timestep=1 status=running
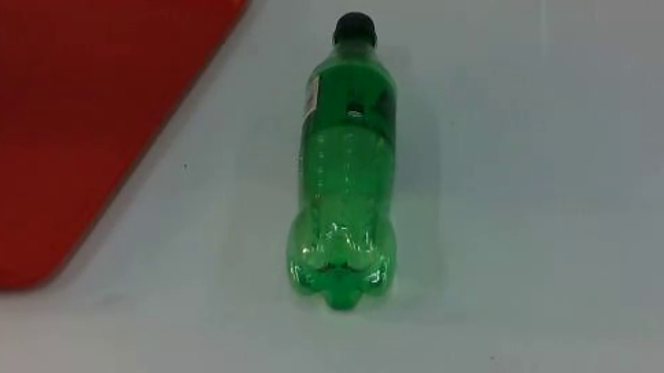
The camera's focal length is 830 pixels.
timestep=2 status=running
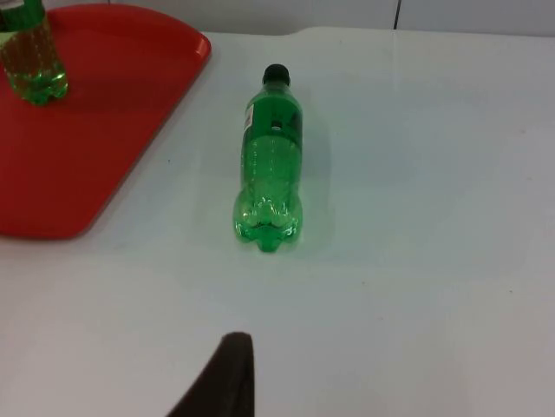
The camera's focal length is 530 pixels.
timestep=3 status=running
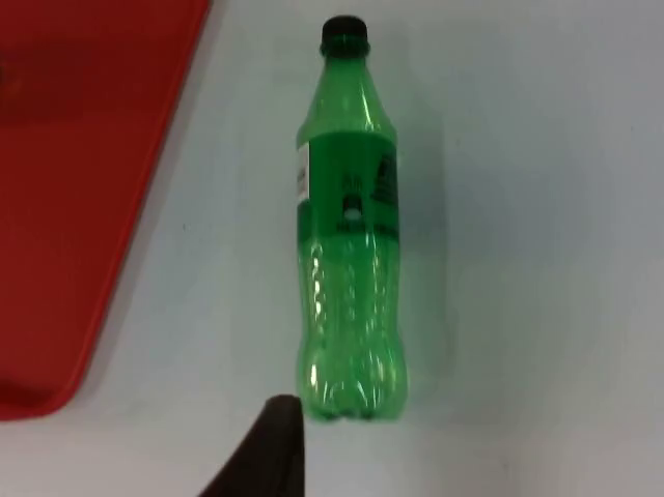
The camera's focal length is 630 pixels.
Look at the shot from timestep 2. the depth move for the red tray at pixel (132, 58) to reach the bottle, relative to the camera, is closer
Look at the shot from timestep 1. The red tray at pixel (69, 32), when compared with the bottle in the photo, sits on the left.
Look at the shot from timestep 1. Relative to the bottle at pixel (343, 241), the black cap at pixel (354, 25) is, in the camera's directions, 6 millimeters right, 158 millimeters up and 146 millimeters forward.
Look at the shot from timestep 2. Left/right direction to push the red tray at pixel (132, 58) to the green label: right.
